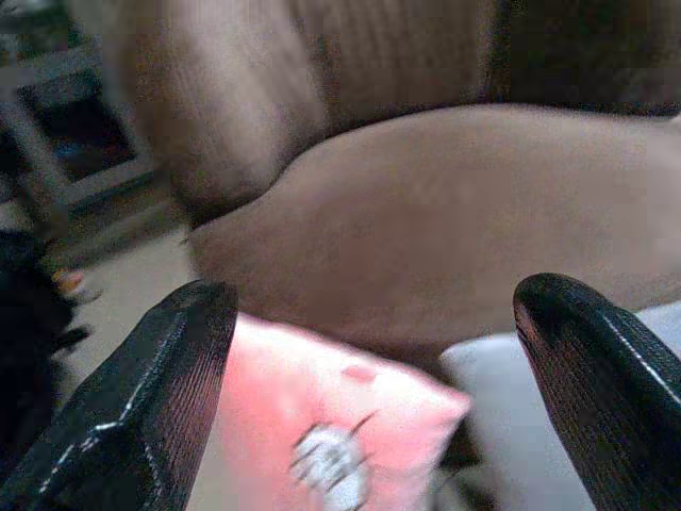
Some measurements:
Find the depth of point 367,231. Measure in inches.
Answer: It's about 19.2 in away.
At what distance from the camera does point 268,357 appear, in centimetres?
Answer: It's about 41.6 cm away.
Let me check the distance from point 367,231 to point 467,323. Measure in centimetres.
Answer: Roughly 14.8 cm.
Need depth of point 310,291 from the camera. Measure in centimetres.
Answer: Maybe 46.4 cm.
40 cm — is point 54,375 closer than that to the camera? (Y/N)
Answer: N
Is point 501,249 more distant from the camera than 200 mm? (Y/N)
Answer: Y
